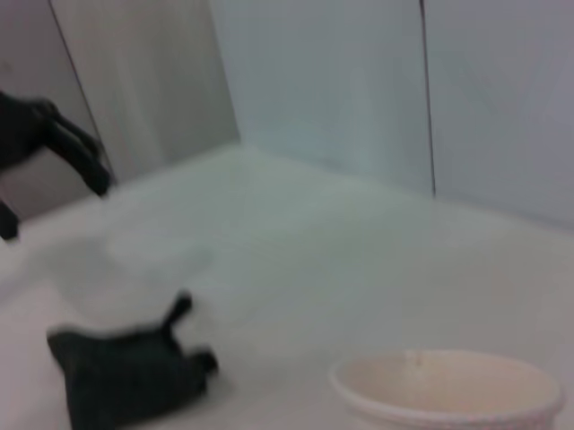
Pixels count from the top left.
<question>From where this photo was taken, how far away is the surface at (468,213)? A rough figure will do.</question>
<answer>That's 20 in.</answer>
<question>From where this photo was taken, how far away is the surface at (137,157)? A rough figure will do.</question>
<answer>That's 58 in.</answer>
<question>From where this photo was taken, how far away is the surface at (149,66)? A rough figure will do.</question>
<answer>That's 49 in.</answer>
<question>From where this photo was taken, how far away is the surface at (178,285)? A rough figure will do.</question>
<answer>That's 20 in.</answer>
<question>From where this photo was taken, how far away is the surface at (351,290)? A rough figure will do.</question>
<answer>That's 17 in.</answer>
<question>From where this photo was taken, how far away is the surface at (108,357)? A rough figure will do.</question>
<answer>That's 14 in.</answer>
